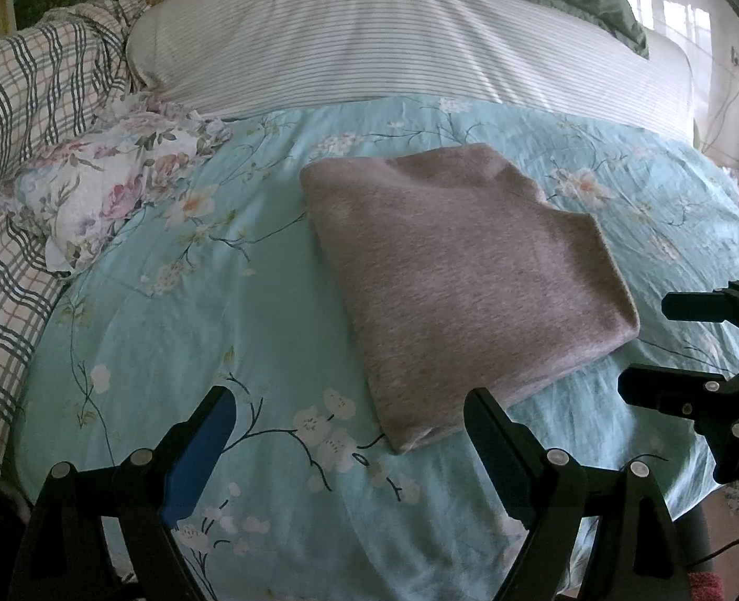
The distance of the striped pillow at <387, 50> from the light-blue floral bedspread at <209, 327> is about 0.561 m.
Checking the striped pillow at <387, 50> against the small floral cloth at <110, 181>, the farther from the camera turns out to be the striped pillow.
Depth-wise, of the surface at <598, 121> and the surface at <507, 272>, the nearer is the surface at <507, 272>.
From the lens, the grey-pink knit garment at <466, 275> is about 0.221 m away.
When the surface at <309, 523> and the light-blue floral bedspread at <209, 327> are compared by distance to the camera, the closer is the surface at <309, 523>.
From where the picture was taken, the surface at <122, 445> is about 0.181 m away.
